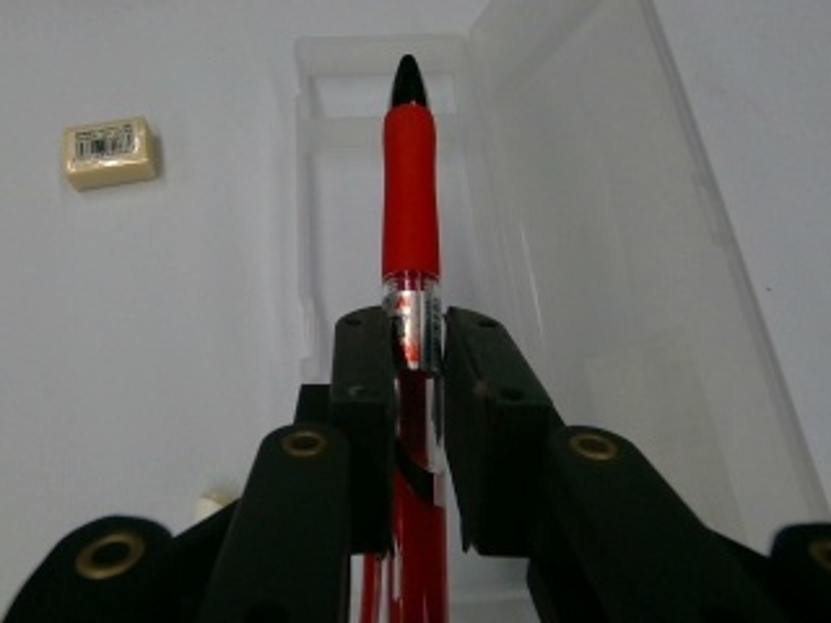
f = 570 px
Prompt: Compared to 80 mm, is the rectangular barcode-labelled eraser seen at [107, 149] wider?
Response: nope

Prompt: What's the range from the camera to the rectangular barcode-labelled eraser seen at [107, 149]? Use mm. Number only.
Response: 219

